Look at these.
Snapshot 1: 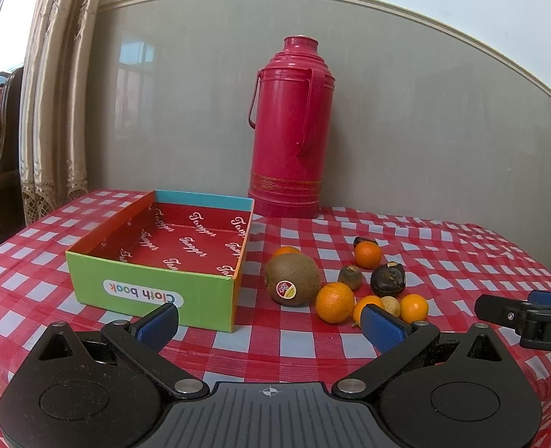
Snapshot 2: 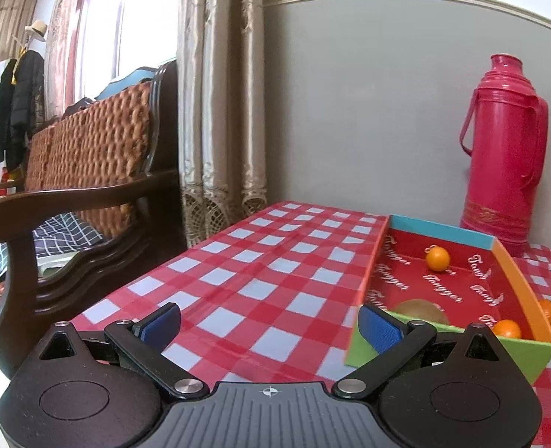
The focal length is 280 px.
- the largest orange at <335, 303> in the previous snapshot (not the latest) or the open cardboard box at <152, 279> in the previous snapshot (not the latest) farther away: the largest orange
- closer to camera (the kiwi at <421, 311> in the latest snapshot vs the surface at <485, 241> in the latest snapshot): the kiwi at <421, 311> in the latest snapshot
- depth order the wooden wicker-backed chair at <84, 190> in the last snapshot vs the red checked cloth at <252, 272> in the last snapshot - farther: the wooden wicker-backed chair
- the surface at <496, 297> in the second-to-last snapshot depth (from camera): 5.5 inches
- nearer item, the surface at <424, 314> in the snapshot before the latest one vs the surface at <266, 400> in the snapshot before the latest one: the surface at <266, 400> in the snapshot before the latest one
